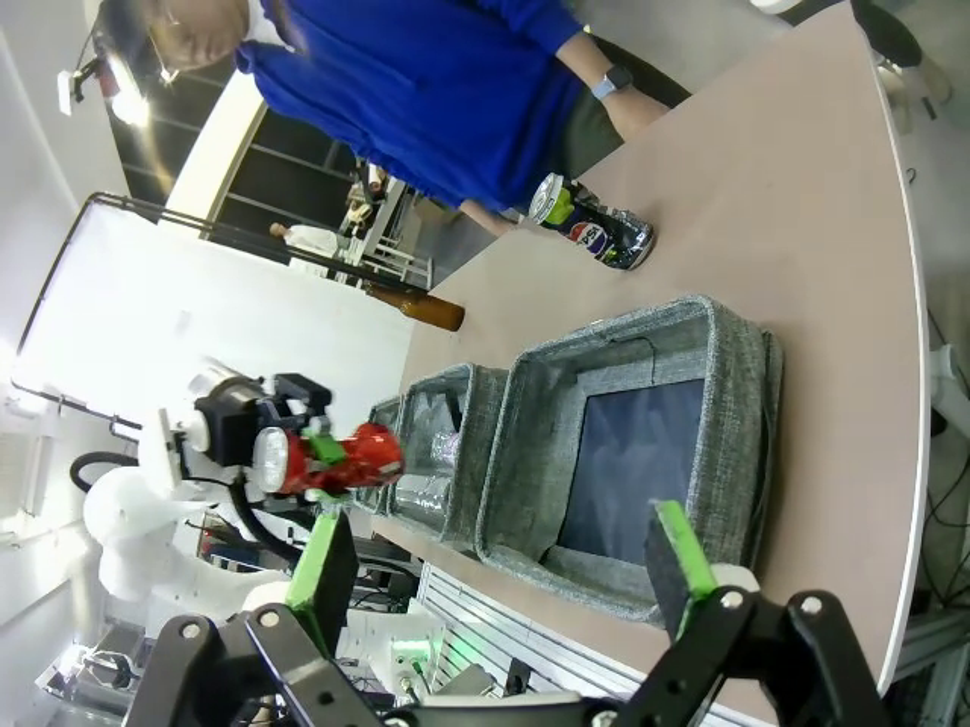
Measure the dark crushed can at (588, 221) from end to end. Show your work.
Real size ≈ 13.2 cm
Edges: (538, 191), (646, 255)
Size in the image = √((646 − 538)² + (255 − 191)²) = 126 px
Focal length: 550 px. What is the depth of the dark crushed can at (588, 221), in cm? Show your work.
Depth = focal length × real size / size in the image = 550 × 13.2 / 126 = 57.6 cm
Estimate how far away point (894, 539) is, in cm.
24.7
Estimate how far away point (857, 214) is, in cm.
32.4
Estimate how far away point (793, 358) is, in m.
0.36
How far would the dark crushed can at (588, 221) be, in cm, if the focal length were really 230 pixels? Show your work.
Depth = focal length × real size / size in the image = 230 × 13.2 / 126 = 24.1 cm
